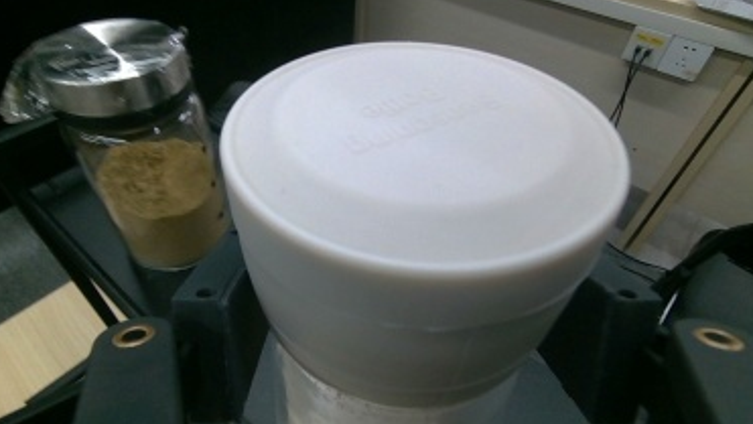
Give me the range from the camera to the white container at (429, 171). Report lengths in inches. 2.4
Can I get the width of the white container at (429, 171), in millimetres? 54
